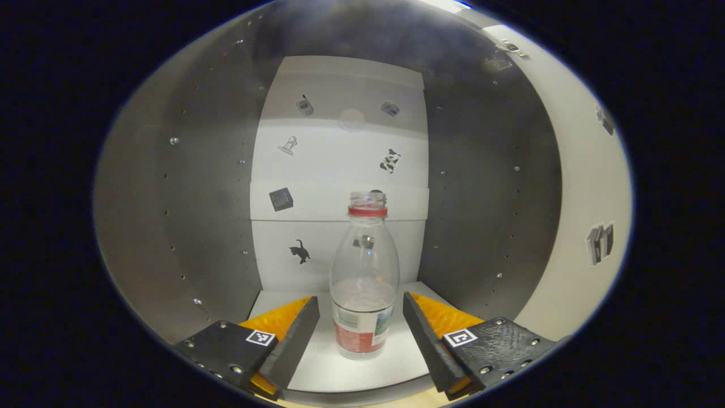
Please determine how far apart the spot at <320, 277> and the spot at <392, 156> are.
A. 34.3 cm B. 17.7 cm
A

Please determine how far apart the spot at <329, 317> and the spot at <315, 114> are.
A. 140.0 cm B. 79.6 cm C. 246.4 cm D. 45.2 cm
D

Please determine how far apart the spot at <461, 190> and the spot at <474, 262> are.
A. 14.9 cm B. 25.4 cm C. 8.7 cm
A

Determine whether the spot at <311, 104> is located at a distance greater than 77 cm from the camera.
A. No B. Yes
A

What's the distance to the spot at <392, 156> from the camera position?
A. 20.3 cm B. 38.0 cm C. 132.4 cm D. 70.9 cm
B

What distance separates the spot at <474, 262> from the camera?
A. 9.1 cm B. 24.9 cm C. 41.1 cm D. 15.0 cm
B

